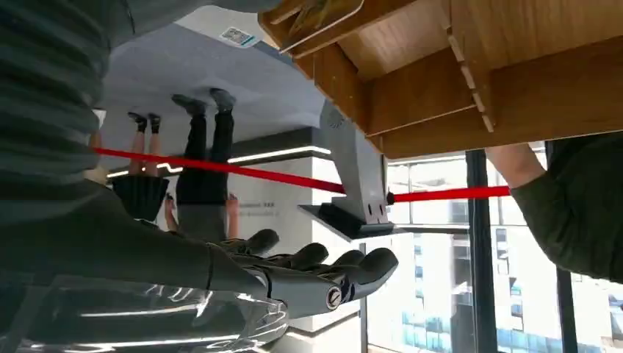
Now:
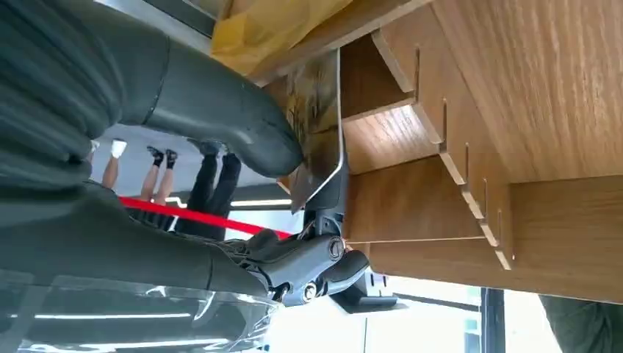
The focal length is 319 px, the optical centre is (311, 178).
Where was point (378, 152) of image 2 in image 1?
[388, 57]
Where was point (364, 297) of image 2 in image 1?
[364, 225]
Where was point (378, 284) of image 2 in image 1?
[376, 213]
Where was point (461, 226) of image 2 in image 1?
[457, 103]
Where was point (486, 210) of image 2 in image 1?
[476, 85]
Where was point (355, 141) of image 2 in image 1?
[367, 50]
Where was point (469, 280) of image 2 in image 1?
[463, 148]
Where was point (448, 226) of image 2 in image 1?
[447, 105]
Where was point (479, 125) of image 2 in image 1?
[468, 20]
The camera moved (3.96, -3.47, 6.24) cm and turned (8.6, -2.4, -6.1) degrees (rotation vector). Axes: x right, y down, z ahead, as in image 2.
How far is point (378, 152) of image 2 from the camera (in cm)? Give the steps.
Same point in image 1: (388, 57)
Lens distortion: small
Without the rotation = (388, 57) rotated by (-8.6, 2.4, 6.1) degrees = (408, 117)
Disparity in y = 117 - 152 = -35 px
Pixels from centre = 117 - 178 = -61 px
Depth = (focal length · move down - pixels from centre · move ahead) / disparity = (319 · (-3.47) - (-61) · 6.24) / (-35) = (-1106.93 - (-380.64)) / (-35) = -726.29 / (-35) = 20.8 cm
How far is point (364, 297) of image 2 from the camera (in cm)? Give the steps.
Same point in image 1: (364, 225)
Lens distortion: small
Without the rotation = (364, 225) rotated by (-8.6, 2.4, 6.1) degrees = (372, 282)
Disparity in y = 282 - 297 = -15 px
Pixels from centre = 282 - 178 = 104 px
Depth = (focal length · move down - pixels from centre · move ahead) / disparity = (319 · (-3.47) - 104 · 6.24) / (-15) = (-1106.93 - 648.96) / (-15) = -1755.89 / (-15) = 117.1 cm
